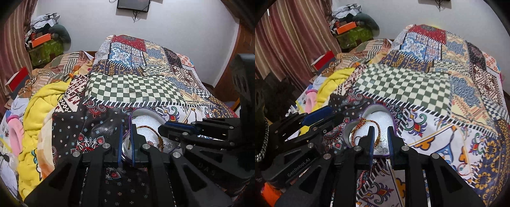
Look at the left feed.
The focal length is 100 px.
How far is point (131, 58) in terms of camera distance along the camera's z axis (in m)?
0.511

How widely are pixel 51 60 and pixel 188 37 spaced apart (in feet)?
6.162

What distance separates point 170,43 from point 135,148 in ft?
5.167

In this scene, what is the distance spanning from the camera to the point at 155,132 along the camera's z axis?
0.159m

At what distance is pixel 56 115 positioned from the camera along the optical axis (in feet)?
0.554

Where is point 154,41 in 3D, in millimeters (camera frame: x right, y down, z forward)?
(384, -887, 1199)

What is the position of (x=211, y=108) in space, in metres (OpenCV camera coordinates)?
(0.277, 0.021, 0.237)

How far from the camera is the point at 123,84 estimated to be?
0.798 feet

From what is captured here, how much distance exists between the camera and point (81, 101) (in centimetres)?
20.0

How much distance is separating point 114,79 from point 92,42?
134.3cm

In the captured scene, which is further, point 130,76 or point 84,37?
point 84,37

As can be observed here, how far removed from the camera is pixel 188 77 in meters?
0.557

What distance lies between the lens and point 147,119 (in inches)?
7.09

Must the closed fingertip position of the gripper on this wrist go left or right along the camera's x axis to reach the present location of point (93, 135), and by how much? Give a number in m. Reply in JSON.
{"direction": "left", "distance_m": 0.060}

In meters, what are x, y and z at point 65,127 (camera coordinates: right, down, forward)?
(-0.125, 0.049, 0.163)

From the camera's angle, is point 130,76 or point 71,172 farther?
point 130,76

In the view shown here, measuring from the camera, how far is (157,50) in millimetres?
616

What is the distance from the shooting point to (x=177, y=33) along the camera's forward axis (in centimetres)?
103.6

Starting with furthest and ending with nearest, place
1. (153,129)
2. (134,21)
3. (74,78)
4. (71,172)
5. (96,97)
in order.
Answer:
1. (134,21)
2. (74,78)
3. (96,97)
4. (153,129)
5. (71,172)

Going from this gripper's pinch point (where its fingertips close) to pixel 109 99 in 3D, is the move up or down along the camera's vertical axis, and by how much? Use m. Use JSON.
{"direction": "up", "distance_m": 0.042}

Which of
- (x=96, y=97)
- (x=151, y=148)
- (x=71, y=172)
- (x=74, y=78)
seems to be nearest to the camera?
(x=71, y=172)

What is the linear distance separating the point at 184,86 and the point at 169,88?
12.9cm

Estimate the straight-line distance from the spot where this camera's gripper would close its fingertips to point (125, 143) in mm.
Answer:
28

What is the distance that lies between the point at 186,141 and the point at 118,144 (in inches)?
2.80

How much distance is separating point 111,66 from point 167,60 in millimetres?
392

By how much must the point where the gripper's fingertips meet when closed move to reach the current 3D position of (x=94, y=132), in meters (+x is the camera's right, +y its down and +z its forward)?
(-0.059, 0.018, 0.029)

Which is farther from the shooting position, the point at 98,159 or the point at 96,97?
the point at 96,97
